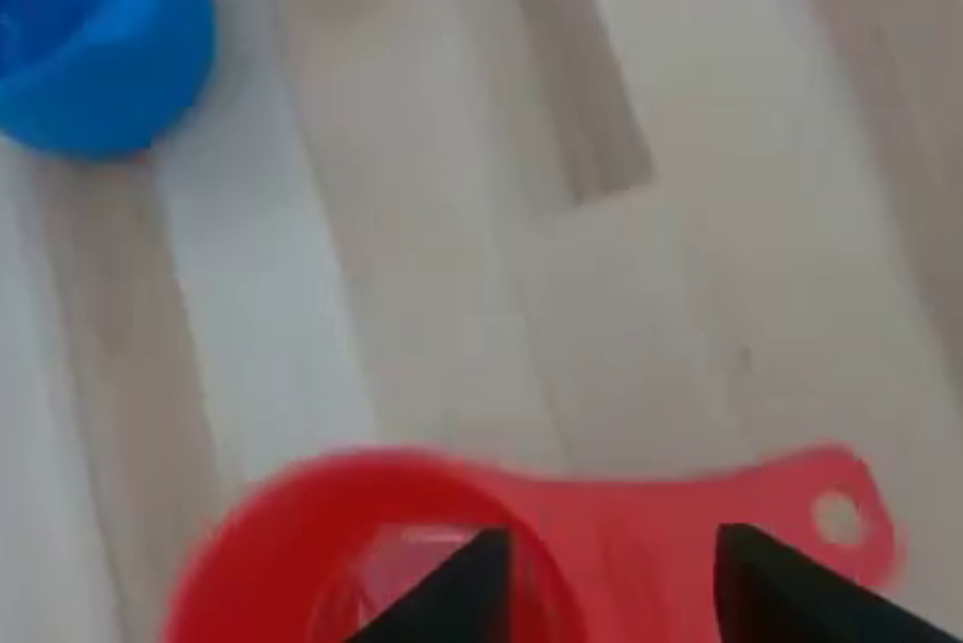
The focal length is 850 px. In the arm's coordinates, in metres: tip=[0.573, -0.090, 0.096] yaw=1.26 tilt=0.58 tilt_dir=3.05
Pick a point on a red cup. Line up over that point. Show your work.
Red cup: at (298, 568)
Spot straight below the gripper: (633, 579)
Offset right in the picture ≈ -0.075 m
Offset up in the picture ≈ 0.002 m
Picture right, in the arm's axes = (cos(yaw), sin(yaw)) = (cos(1.26), sin(1.26)) = (0.306, 0.952)
Picture up, in the arm's axes = (-sin(yaw), cos(yaw)) = (-0.952, 0.306)
Move = offset right * picture right + offset up * picture up = -0.075 * (0.306, 0.952) + 0.002 * (-0.952, 0.306) = (-0.025, -0.071) m
Target = tip + move = (0.573, -0.090) + (-0.025, -0.071) = (0.548, -0.161) m
Distance to move = sqrt((-0.025)^2 + (-0.071)^2) = 0.075 m
Lined up already (within 0.02 m)? 0.075 >= 0.02, so no
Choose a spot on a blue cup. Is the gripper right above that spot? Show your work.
Blue cup: at (24, 3)
Spot straight below the gripper: (633, 579)
Offset right in the picture ≈ -0.162 m
Offset up in the picture ≈ 0.155 m
Picture right, in the arm's axes = (cos(yaw), sin(yaw)) = (cos(1.26), sin(1.26)) = (0.306, 0.952)
Picture up, in the arm's axes = (-sin(yaw), cos(yaw)) = (-0.952, 0.306)
Move = offset right * picture right + offset up * picture up = -0.162 * (0.306, 0.952) + 0.155 * (-0.952, 0.306) = (-0.197, -0.107) m
Target = tip + move = (0.573, -0.090) + (-0.197, -0.107) = (0.376, -0.197) m
Distance to move = sqrt((-0.197)^2 + (-0.107)^2) = 0.224 m
Lined up (within 0.02 m)? 0.224 >= 0.02, so no
